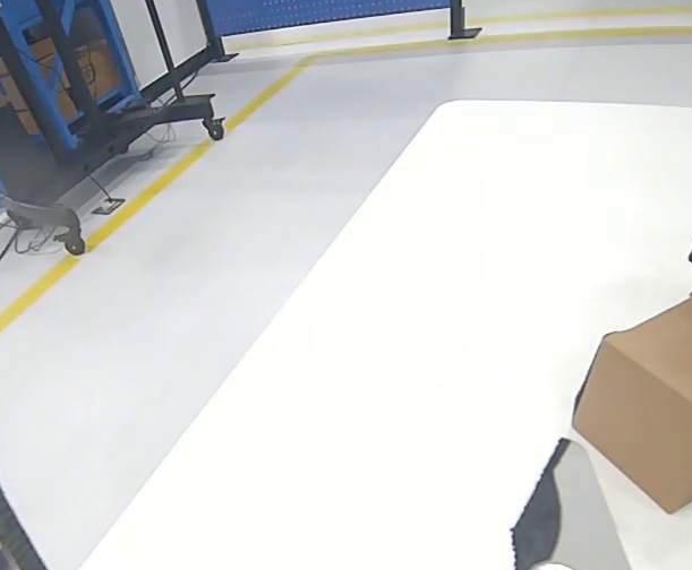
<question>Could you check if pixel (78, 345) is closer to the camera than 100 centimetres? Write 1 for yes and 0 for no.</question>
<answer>0</answer>
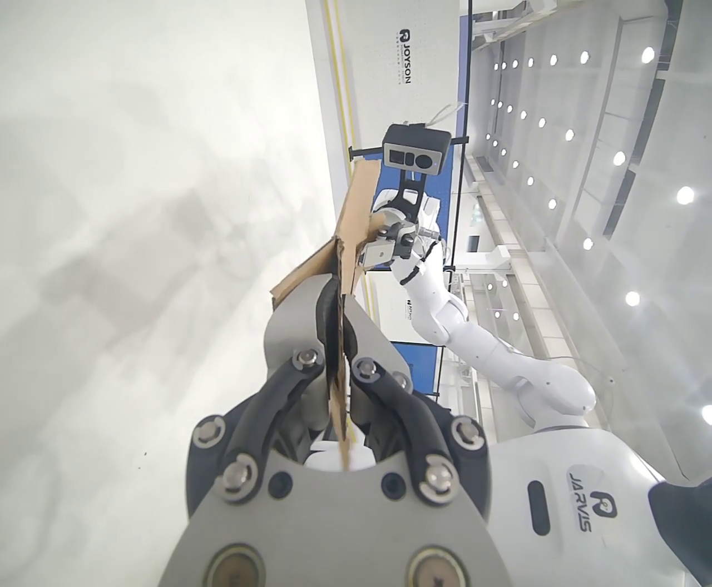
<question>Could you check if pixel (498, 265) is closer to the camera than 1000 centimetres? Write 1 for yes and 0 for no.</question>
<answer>1</answer>
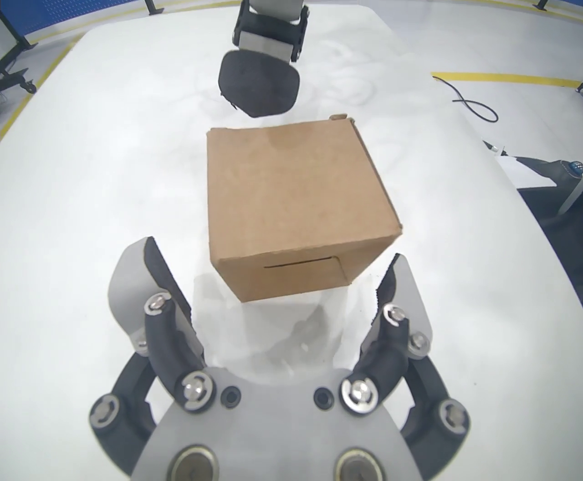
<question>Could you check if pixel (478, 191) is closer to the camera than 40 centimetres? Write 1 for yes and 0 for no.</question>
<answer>1</answer>
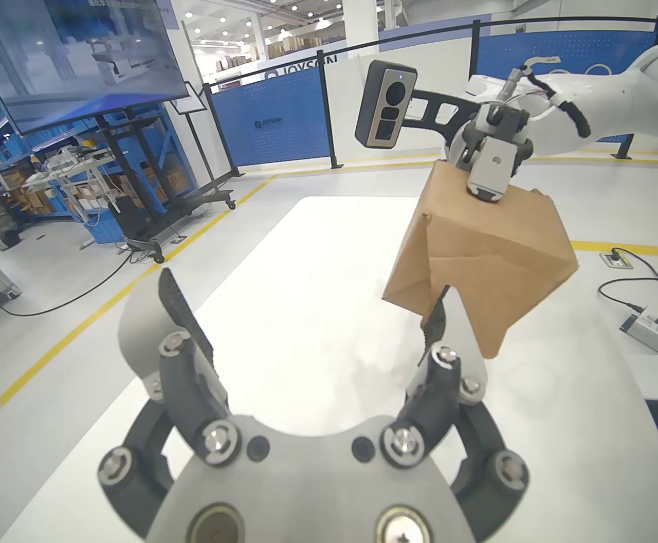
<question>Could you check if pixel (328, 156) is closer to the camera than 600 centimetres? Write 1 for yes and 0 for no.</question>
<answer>1</answer>
